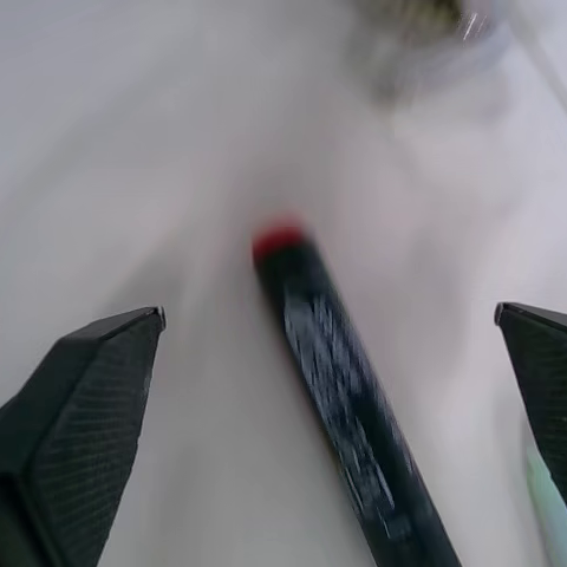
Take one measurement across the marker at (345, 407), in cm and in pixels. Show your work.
Actual size ≈ 2.1 cm
Opposite edges: (318, 419), (382, 391)
Apparent size = √((382 − 318)² + (419 − 391)²) = 70 px
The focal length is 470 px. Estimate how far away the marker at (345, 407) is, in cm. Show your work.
Depth = focal length × actual size / apparent size = 470 × 2.1 / 70 = 14.1 cm
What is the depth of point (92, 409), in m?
0.069
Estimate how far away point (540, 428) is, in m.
0.086
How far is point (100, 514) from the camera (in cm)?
7.1
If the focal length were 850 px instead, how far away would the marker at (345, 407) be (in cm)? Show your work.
Depth = focal length × actual size / apparent size = 850 × 2.1 / 70 = 25.5 cm
